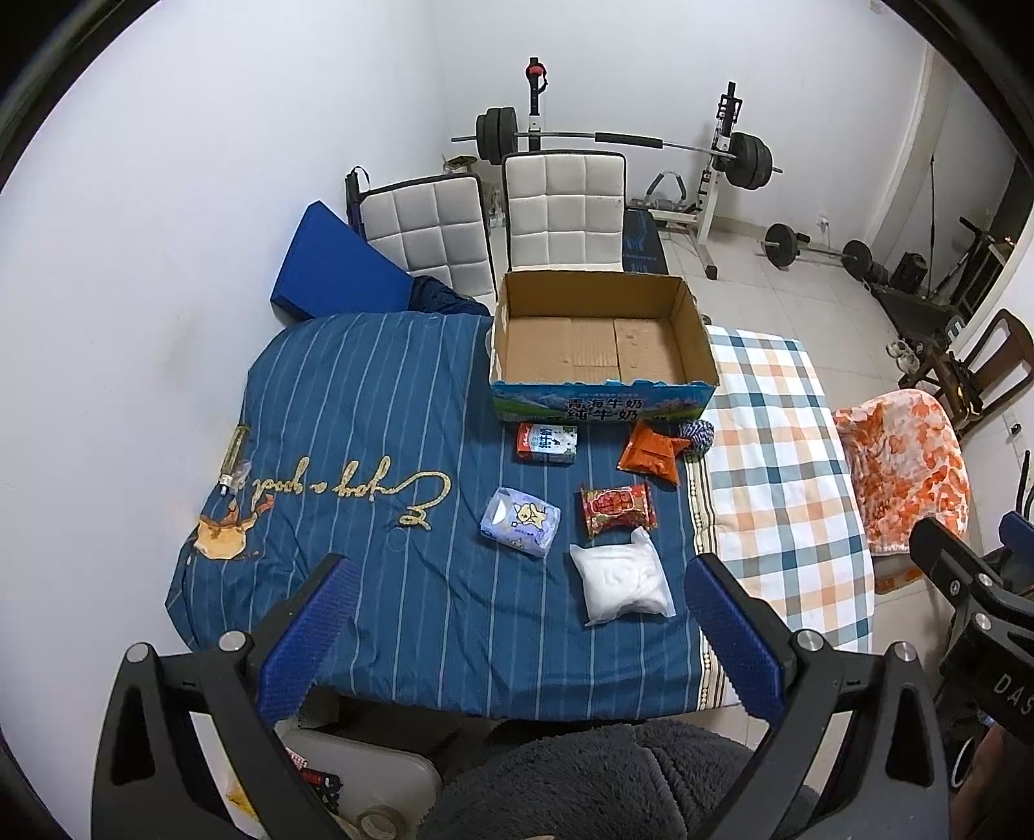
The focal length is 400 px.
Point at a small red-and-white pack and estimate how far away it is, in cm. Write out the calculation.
Position in the image: (547, 444)
Edges: (516, 441), (576, 445)
Size in the image = √((576 - 516)² + (445 - 441)²) = 60 px
Real size ≈ 9.0 cm
Distance = focal length × real size / size in the image = 400 × 9.0 / 60 = 60.0 cm
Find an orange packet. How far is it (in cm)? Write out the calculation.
Position in the image: (653, 453)
Edges: (647, 475), (662, 434)
Size in the image = √((662 - 647)² + (475 - 434)²) = 44 px
Real size ≈ 6.4 cm
Distance = focal length × real size / size in the image = 400 × 6.4 / 44 = 58.2 cm
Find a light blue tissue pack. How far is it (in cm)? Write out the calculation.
Position in the image: (521, 521)
Edges: (487, 507), (555, 536)
Size in the image = √((555 - 487)² + (536 - 507)²) = 74 px
Real size ≈ 9.9 cm
Distance = focal length × real size / size in the image = 400 × 9.9 / 74 = 53.5 cm
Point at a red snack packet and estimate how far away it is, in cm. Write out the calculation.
Position in the image: (618, 509)
Edges: (582, 514), (653, 505)
Size in the image = √((653 - 582)² + (514 - 505)²) = 72 px
Real size ≈ 10.0 cm
Distance = focal length × real size / size in the image = 400 × 10.0 / 72 = 55.6 cm
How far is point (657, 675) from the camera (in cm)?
42.6
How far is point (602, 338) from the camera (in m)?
0.709
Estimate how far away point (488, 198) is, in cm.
199.8
